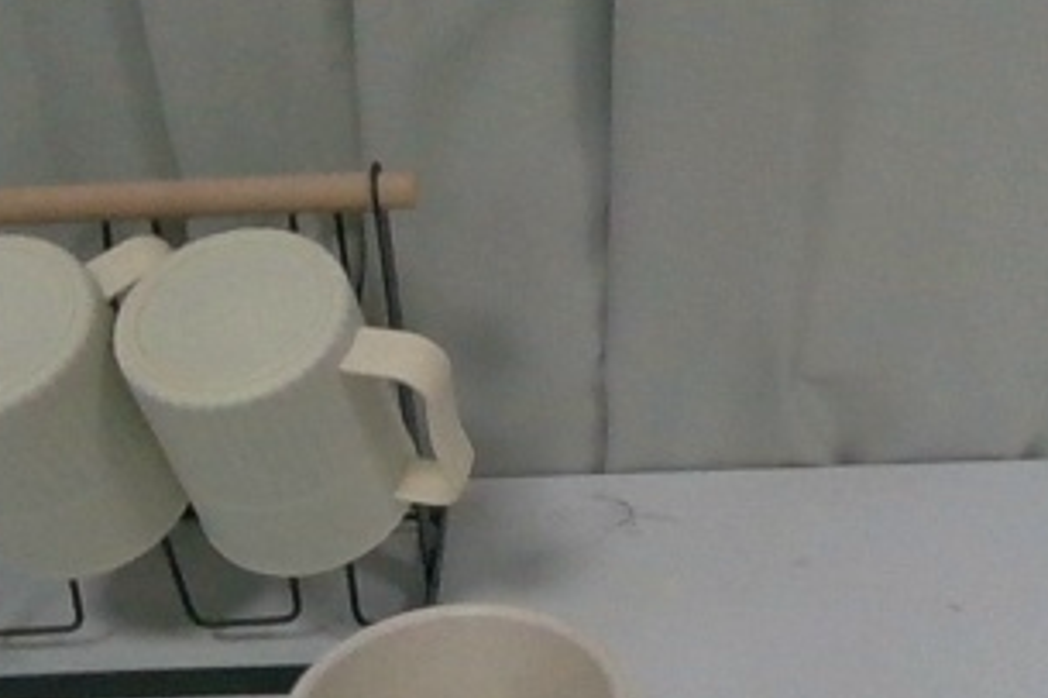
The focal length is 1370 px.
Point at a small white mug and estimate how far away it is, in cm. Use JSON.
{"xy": [259, 376], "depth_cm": 40.9}
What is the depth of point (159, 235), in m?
0.49
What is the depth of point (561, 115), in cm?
52.9
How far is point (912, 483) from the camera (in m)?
0.63
